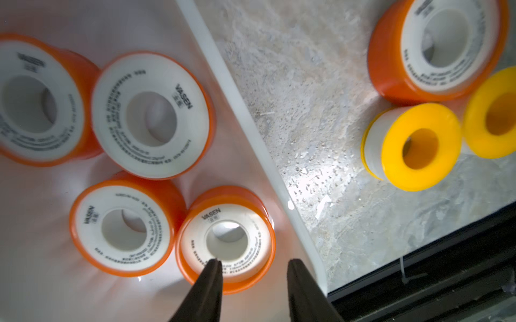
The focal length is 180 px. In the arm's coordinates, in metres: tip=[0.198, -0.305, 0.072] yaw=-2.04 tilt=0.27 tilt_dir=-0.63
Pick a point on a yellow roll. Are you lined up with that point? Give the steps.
Yellow roll: pixel (411, 140)
Spot straight below the gripper: (253, 226)
Offset right in the image ~ 0.121 m
Offset up in the image ~ 0.058 m
Image right, in the arm's axes = (cos(yaw), sin(yaw)) = (cos(-2.04), sin(-2.04)) = (-0.452, -0.892)
Image up, in the arm's axes = (-sin(yaw), cos(yaw)) = (0.892, -0.452)
Move = offset right * image right + offset up * image up = 0.121 * (-0.452, -0.892) + 0.058 * (0.892, -0.452) = (-0.003, -0.134) m
New position = tip + move = (0.198, -0.305) + (-0.003, -0.134) = (0.195, -0.439) m
Distance to move = sqrt((-0.003)**2 + (-0.134)**2) = 0.134 m
Lined up (within 0.02 m)? 0.134 >= 0.02, so no
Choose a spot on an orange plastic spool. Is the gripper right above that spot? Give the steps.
Orange plastic spool: pixel (49, 136)
Spot straight below the gripper: (253, 226)
Offset right in the image ~ -0.128 m
Offset up in the image ~ 0.062 m
Image right, in the arm's axes = (cos(yaw), sin(yaw)) = (cos(-2.04), sin(-2.04)) = (-0.452, -0.892)
Image up, in the arm's axes = (-sin(yaw), cos(yaw)) = (0.892, -0.452)
Move = offset right * image right + offset up * image up = -0.128 * (-0.452, -0.892) + 0.062 * (0.892, -0.452) = (0.113, 0.086) m
New position = tip + move = (0.198, -0.305) + (0.113, 0.086) = (0.311, -0.219) m
Distance to move = sqrt(0.113**2 + 0.086**2) = 0.142 m
Lined up (within 0.02 m)? 0.142 >= 0.02, so no
